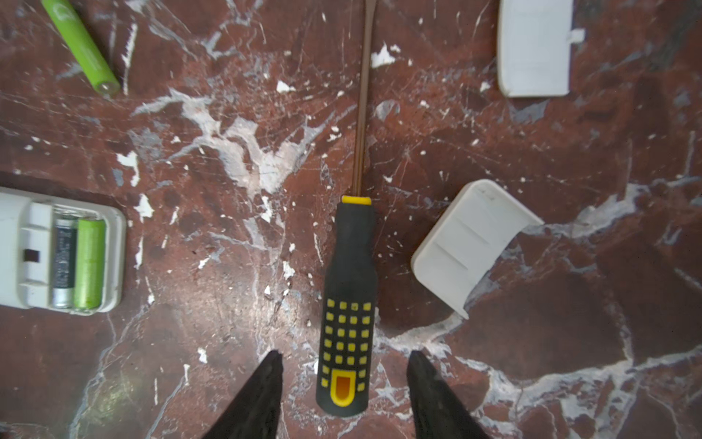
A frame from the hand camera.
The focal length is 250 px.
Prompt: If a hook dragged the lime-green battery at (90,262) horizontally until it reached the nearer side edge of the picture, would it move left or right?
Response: Left

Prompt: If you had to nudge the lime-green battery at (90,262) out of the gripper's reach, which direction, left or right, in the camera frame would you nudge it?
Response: Left

